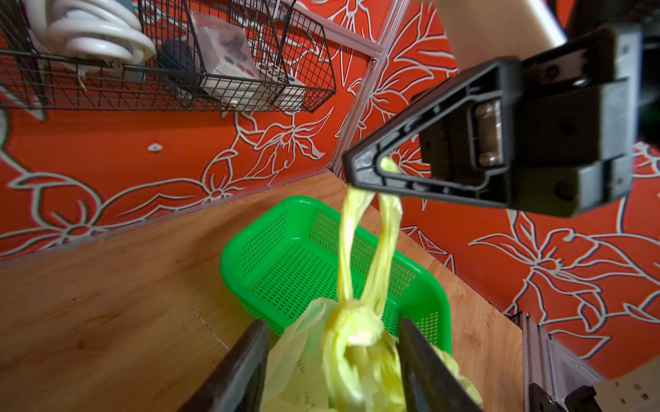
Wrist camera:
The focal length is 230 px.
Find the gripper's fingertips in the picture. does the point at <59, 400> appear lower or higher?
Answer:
lower
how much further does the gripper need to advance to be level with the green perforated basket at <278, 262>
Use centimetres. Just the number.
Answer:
30.7
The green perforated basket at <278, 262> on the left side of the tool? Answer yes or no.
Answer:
yes
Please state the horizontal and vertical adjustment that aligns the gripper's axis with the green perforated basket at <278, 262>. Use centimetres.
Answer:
left by 11.4, down by 23.5
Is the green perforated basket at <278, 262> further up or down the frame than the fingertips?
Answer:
up
